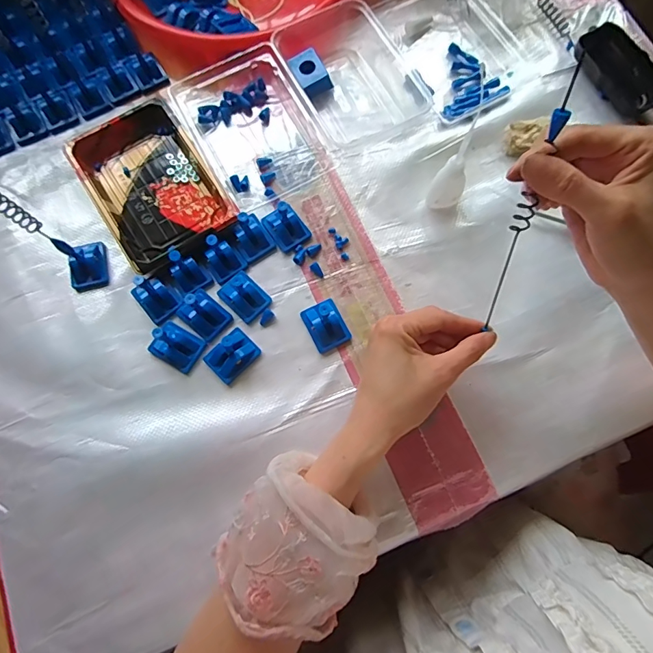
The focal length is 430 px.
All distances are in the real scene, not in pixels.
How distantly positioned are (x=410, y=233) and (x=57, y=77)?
428 mm

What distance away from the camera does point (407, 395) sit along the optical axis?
31.4 cm

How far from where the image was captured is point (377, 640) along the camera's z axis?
1.280 feet

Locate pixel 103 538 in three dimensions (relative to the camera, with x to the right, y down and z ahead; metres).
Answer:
(-0.183, 0.174, 0.355)

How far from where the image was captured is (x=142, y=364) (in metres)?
0.400

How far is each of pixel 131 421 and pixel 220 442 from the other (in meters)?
0.083

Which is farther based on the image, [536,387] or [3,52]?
[3,52]

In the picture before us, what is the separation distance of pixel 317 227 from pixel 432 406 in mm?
216

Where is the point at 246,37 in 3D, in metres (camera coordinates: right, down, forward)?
(-0.086, -0.310, 0.463)

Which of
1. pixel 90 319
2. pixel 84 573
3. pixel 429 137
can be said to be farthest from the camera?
pixel 429 137

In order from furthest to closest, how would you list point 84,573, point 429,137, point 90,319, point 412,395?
point 429,137, point 90,319, point 84,573, point 412,395

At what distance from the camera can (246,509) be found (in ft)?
0.986

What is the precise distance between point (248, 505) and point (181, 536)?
0.318 feet

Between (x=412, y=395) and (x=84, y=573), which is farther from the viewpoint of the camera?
(x=84, y=573)

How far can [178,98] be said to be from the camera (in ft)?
1.496

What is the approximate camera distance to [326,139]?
458 mm

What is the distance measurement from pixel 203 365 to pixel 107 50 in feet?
1.251

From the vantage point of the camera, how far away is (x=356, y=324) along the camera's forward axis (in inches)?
16.01

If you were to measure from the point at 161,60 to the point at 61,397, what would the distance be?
0.395 metres

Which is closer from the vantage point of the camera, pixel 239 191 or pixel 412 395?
pixel 412 395

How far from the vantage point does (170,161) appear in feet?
1.470

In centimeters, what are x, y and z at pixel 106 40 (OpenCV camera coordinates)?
(-24.8, -32.3, 48.8)

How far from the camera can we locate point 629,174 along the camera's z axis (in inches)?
10.04
